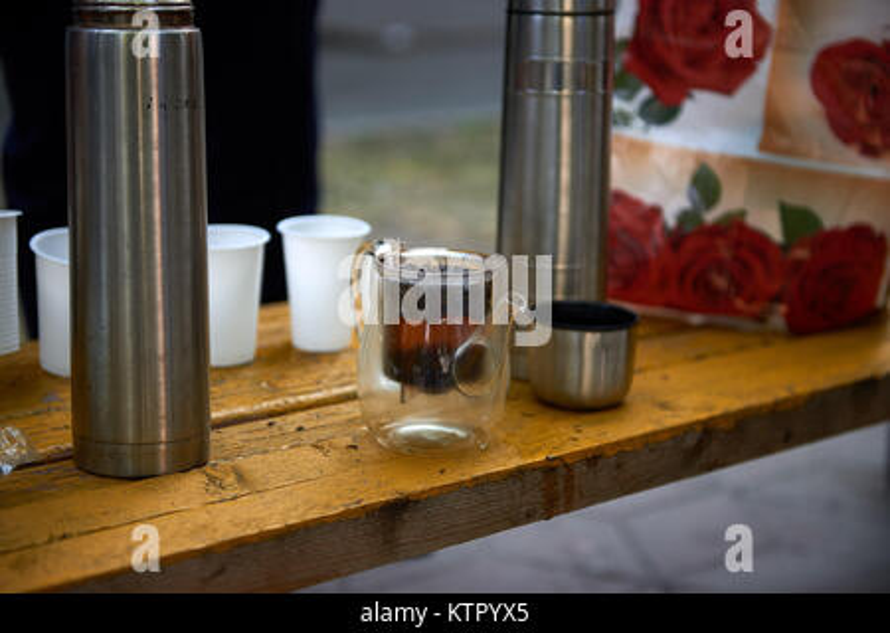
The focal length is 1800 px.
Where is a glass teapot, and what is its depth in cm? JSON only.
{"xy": [432, 345], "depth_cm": 108.2}
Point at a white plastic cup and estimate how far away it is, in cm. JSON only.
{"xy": [54, 301], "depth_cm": 115.9}
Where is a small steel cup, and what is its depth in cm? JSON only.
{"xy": [586, 357], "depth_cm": 115.1}
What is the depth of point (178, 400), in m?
1.026
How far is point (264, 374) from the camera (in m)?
1.211
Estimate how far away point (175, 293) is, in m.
1.011
